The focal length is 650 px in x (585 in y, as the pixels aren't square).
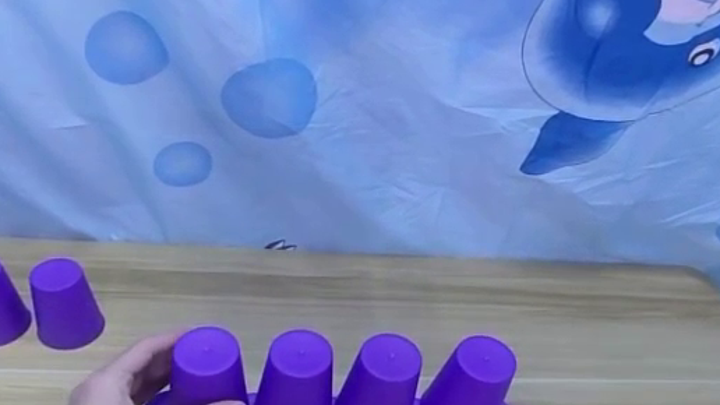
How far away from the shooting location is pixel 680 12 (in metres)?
0.548

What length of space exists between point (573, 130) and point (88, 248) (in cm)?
53.1

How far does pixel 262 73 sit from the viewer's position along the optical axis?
55.3 centimetres

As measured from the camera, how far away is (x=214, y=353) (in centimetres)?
41.6

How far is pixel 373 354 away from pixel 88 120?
0.370 m

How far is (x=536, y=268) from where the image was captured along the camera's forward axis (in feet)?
2.612

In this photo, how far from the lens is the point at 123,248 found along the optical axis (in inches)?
28.35

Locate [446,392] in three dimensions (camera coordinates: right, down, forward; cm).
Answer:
(6.3, 15.5, 47.1)

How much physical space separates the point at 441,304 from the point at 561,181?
7.79 inches

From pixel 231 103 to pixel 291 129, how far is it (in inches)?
2.34

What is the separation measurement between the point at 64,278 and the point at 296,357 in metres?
0.254

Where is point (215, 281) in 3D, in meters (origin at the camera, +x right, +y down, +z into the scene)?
(-0.158, 0.096, 0.702)

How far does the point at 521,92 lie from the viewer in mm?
591

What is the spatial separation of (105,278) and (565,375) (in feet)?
1.622

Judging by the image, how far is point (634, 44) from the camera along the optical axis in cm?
56.5

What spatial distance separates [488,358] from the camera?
0.447 m

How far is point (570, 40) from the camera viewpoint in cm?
55.9

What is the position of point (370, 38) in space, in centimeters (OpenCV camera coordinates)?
(0.8, -15.2, 55.1)
